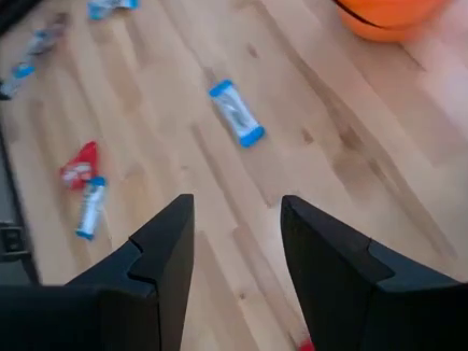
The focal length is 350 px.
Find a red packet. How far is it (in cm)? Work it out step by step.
Pixel: (80, 169)
Edges: (65, 184), (97, 154)
Apparent span = √((97 - 65)² + (184 - 154)²) = 44 px
Physical span ≈ 6.6 cm
Distance = focal length × physical span / apparent span = 350 × 6.6 / 44 = 52.5 cm
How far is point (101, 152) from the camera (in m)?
0.542
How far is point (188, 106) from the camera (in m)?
0.500
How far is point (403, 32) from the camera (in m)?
0.377
